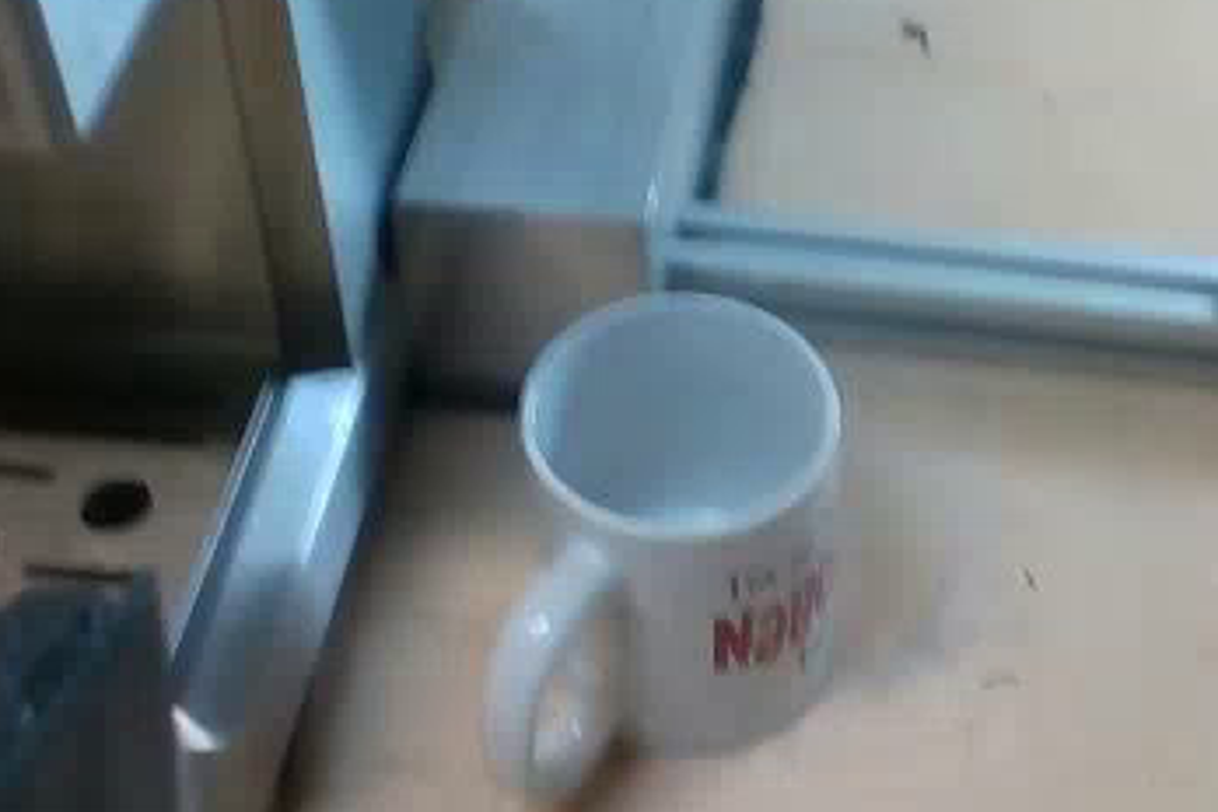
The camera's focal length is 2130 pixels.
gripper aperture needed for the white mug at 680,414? 2.9 in
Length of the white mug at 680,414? 4.8 in
